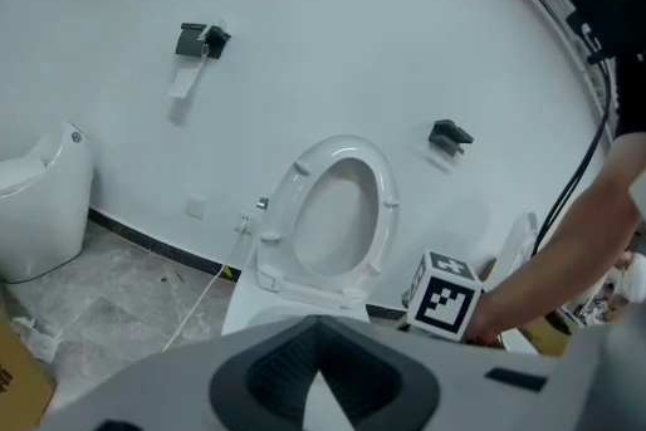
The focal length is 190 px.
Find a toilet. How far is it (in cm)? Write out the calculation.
Position in the image: (323, 243)
Edge pixels: (259, 224), (385, 266)
Span in pixels = √((385 − 259)² + (266 − 224)²) = 133 px
Actual span ≈ 35.7 cm
Distance = focal length × actual span / span in pixels = 190 × 35.7 / 133 = 51.0 cm
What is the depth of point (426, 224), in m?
0.910
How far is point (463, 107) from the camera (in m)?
0.711
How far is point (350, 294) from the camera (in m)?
0.514
